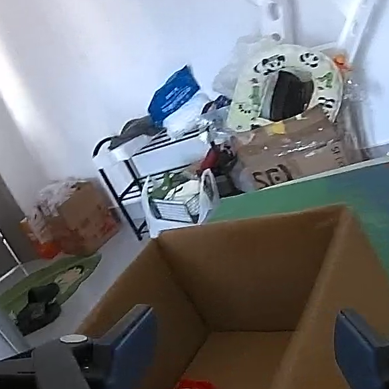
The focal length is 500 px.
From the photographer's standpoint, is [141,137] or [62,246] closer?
[141,137]

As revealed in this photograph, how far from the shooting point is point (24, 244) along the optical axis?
9.396 ft

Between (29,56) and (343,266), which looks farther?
(29,56)

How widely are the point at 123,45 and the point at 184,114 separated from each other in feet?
1.448

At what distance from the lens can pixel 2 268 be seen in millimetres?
2789

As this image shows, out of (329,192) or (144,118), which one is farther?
(144,118)

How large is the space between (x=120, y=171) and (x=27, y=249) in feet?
2.987

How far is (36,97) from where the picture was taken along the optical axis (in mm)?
2512

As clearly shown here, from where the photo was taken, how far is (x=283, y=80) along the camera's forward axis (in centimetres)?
168.1

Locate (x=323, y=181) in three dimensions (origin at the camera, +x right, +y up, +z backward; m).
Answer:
(0.146, 0.015, -0.557)

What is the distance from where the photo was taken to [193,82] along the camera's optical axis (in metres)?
2.114

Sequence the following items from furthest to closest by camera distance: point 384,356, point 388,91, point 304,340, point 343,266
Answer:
1. point 388,91
2. point 343,266
3. point 304,340
4. point 384,356

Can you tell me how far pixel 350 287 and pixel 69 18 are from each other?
222.8cm

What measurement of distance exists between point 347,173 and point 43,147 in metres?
2.370

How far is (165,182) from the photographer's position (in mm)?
2002

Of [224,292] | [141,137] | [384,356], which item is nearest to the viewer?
[384,356]

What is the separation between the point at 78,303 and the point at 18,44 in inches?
51.87

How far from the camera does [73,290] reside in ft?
7.498

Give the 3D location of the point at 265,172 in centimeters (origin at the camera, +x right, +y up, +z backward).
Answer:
(26.5, 8.0, -184.7)

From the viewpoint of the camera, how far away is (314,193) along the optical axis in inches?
21.34

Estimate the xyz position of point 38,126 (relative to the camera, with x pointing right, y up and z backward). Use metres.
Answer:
(-0.853, 0.367, -2.615)

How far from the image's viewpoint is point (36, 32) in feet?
7.544

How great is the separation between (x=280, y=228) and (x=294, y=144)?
1467mm
